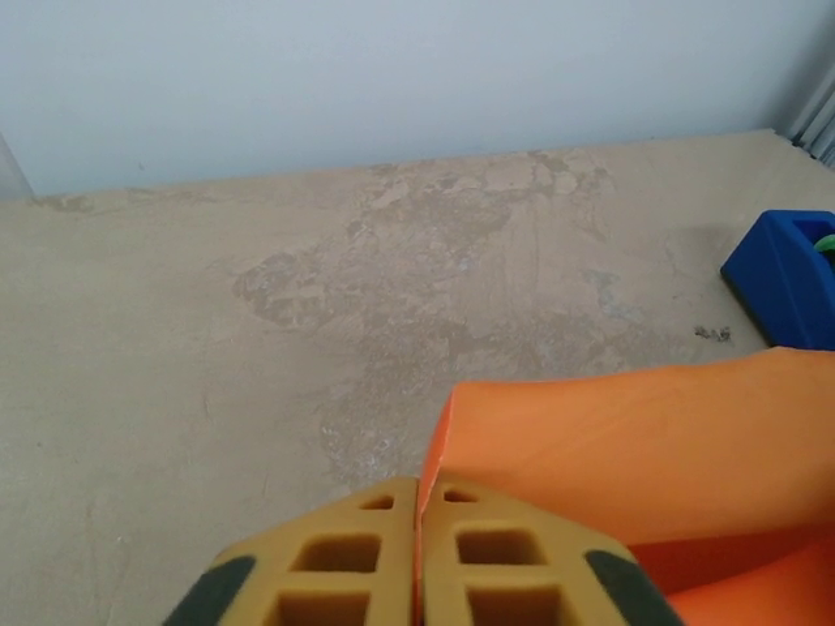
If the gripper moves 0.6 m in the direction it points, is it still short of the blue block located at (775,273), or not?
a: No
b: Yes
a
Left or right: which way must the jaws travel to line up with the blue block located at (775,273)?
a: left
b: right
b
